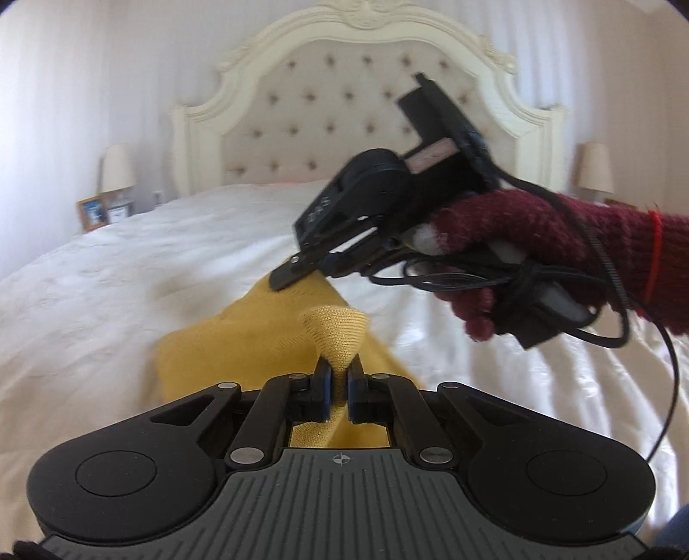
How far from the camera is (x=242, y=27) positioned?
42.91 inches

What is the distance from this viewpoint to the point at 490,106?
1110 mm

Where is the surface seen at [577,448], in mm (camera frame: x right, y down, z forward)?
(55, 38, 52)

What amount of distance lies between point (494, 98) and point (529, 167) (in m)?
0.34

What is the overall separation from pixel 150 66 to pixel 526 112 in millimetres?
1897

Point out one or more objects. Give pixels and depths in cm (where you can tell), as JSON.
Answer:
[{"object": "dark red glove", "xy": [538, 250]}, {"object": "white bedspread", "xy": [128, 275], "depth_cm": 52.5}, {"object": "yellow knit garment", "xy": [241, 344]}, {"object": "tufted cream headboard", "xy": [344, 129], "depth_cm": 122.1}]

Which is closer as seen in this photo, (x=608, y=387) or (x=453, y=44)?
(x=608, y=387)

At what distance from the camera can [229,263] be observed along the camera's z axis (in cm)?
56.9

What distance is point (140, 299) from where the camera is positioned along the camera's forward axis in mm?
448

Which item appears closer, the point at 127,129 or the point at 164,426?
the point at 164,426

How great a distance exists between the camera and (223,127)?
4.167 feet

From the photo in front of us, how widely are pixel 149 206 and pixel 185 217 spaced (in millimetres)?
864

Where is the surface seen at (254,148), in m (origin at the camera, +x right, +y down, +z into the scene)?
(-0.384, -0.610, 1.291)

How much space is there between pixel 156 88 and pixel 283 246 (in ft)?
4.73

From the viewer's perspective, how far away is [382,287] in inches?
20.58

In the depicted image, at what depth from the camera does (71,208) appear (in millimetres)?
1172

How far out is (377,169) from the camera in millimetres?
178

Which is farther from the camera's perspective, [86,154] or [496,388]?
[86,154]
